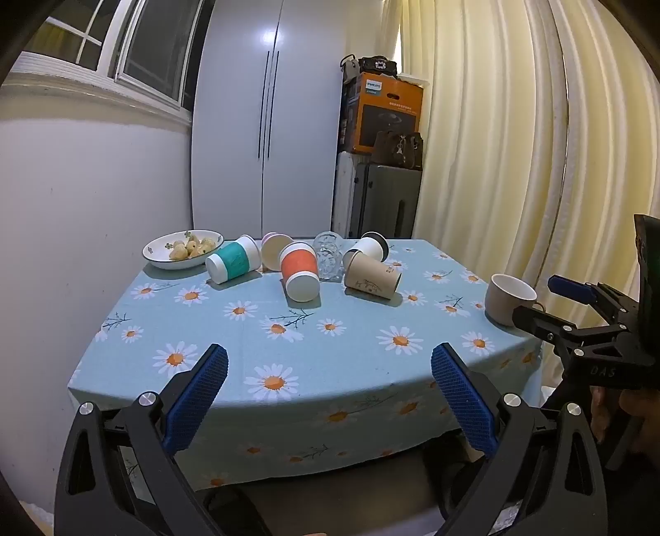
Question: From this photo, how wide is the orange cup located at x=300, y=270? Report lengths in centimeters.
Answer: 6.2cm

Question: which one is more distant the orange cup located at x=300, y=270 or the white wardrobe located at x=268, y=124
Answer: The white wardrobe

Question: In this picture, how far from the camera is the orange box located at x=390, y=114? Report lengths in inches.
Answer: 51.6in

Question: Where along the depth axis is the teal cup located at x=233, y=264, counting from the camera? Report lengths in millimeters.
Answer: 435mm

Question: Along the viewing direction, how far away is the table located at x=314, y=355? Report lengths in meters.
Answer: 0.309m

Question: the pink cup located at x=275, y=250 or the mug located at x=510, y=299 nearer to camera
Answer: The mug

